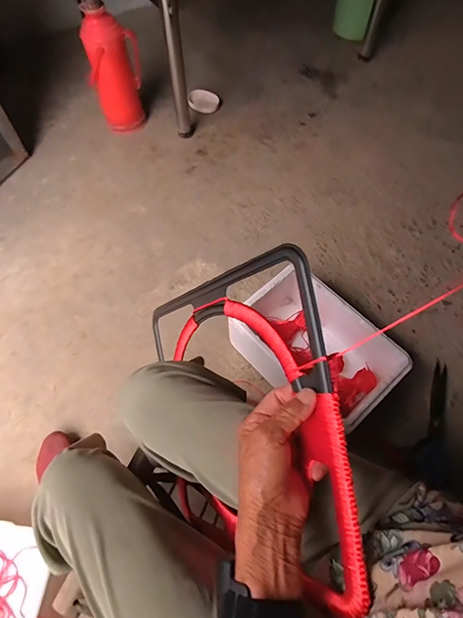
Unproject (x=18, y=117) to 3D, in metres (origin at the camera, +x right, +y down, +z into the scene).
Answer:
(-0.947, -0.852, 1.645)

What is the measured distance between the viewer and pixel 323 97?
1.47 meters

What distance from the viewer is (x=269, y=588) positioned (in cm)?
26.8

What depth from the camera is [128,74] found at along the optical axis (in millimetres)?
1201

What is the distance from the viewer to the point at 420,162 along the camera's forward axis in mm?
1262

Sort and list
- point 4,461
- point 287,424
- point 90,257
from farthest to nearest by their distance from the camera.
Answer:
point 90,257
point 4,461
point 287,424

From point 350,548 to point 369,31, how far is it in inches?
74.38

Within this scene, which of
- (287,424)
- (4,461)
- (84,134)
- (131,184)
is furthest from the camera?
(84,134)

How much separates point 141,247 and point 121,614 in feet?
2.94

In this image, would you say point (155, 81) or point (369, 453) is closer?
point (369, 453)

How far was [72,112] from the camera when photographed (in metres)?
1.38

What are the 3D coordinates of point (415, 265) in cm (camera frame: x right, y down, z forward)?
(51.6, -12.2, 105.3)

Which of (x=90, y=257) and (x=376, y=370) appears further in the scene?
(x=90, y=257)

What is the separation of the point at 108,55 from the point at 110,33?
0.06 meters

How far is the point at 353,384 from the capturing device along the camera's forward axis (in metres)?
0.84

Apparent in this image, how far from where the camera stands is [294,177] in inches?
48.62

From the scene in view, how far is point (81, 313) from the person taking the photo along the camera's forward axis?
1.02 m

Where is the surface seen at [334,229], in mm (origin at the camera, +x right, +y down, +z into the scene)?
(304, -235, 1111)

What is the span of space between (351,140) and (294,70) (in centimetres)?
46.1

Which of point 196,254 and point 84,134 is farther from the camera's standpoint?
point 84,134

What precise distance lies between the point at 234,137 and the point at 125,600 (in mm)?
1295

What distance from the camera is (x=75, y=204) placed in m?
1.16

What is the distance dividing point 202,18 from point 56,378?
53.46 inches
